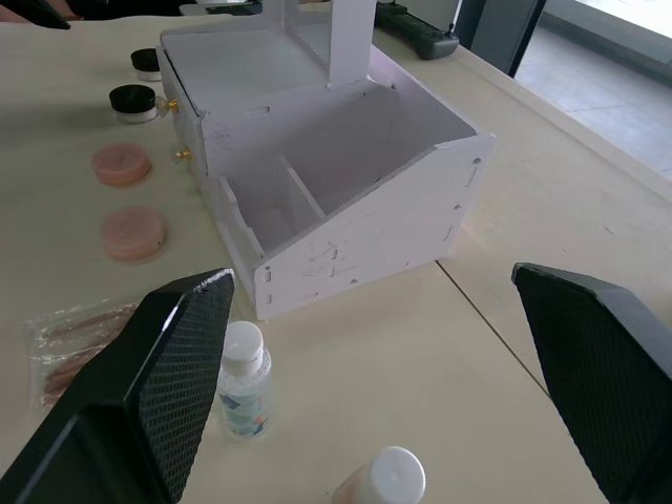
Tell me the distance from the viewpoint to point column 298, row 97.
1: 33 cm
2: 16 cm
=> 1: 33 cm
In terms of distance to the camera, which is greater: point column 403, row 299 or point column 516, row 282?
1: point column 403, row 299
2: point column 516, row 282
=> 1: point column 403, row 299
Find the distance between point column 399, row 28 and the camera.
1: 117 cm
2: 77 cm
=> 2: 77 cm
